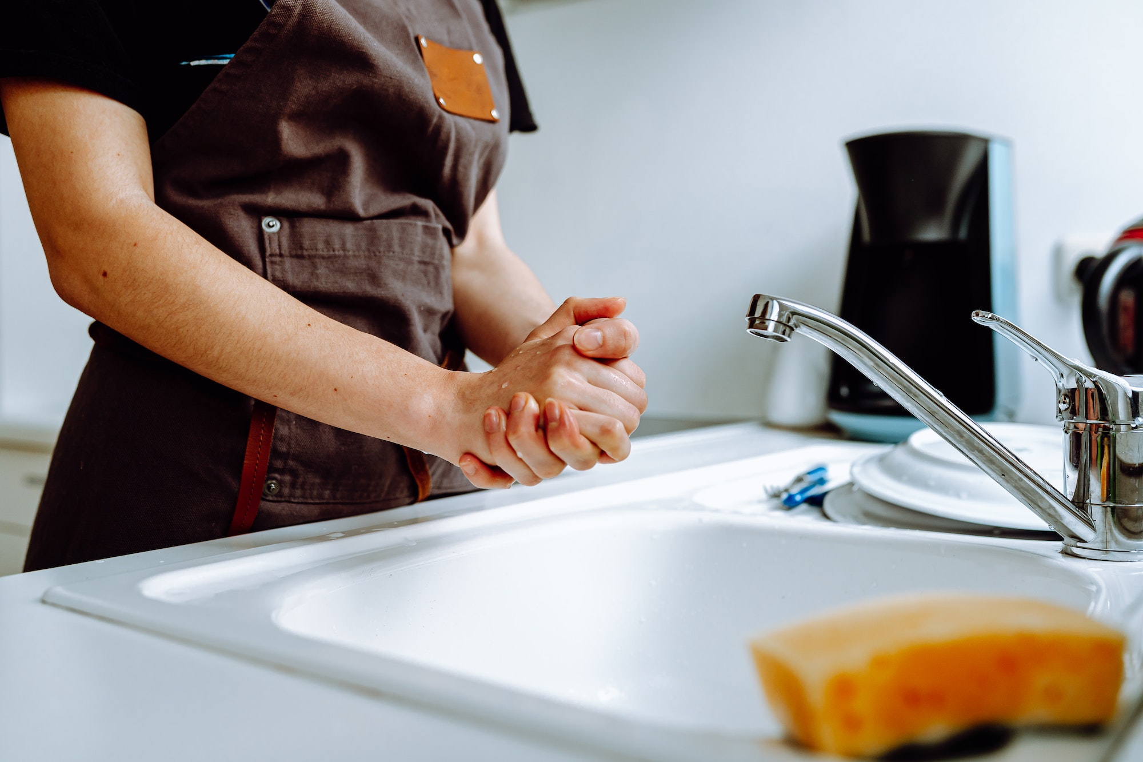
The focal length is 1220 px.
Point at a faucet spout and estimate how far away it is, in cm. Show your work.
Pixel: (921, 404)
Opposite edges: (756, 294), (1092, 531)
Apparent span = sqrt((1092 - 756)^2 + (531 - 294)^2) = 411 px
True span ≈ 21.4 cm
Distance from the camera = focal length * true span / apparent span = 1220 * 21.4 / 411 = 63.5 cm
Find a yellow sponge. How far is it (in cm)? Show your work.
Pixel: (935, 671)
Opposite edges: (763, 682), (1120, 658)
Apparent span = sqrt((1120 - 763)^2 + (682 - 658)^2) = 358 px
True span ≈ 11.7 cm
Distance from the camera = focal length * true span / apparent span = 1220 * 11.7 / 358 = 39.9 cm
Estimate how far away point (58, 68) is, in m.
0.655
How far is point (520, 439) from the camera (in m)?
0.629
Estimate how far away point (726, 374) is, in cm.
145.9
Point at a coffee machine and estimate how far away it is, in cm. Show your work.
Pixel: (929, 276)
Opposite edges: (915, 429), (938, 132)
Apparent span = sqrt((938 - 915)^2 + (429 - 132)^2) = 298 px
True span ≈ 27.7 cm
Distance from the camera = focal length * true span / apparent span = 1220 * 27.7 / 298 = 113.4 cm
